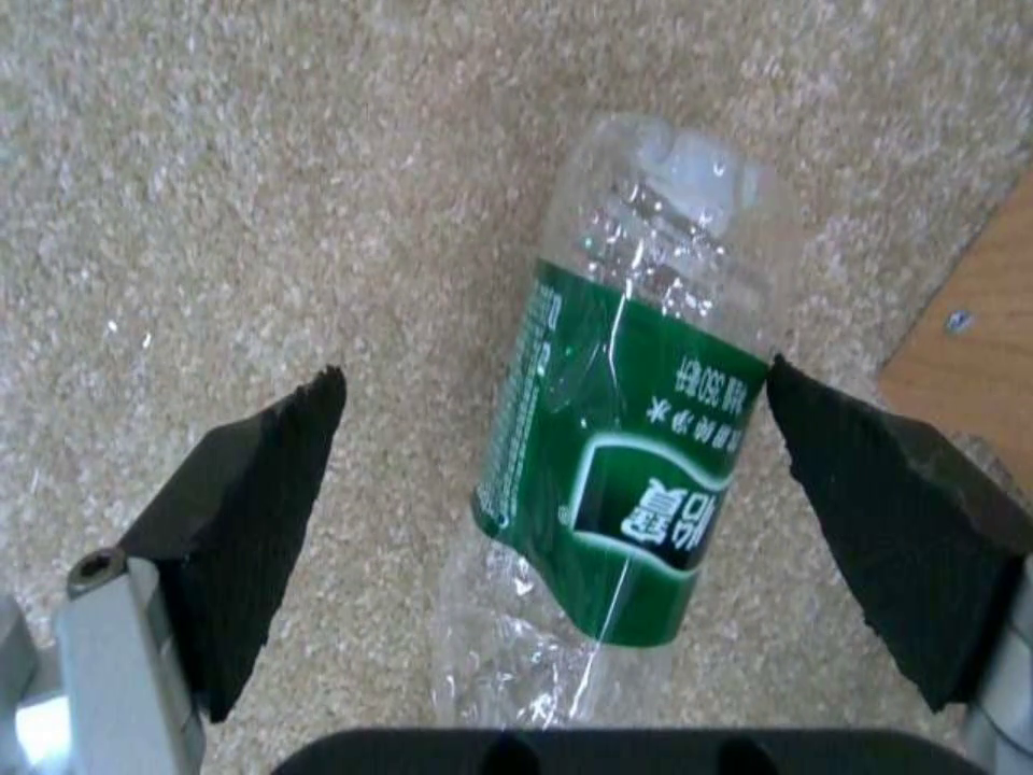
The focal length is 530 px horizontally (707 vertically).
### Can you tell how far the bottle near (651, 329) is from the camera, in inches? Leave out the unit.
4.4

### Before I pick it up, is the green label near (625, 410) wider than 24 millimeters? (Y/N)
Y

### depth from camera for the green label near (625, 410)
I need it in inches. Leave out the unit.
4.5

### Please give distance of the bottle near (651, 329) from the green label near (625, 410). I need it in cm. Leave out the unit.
1.4

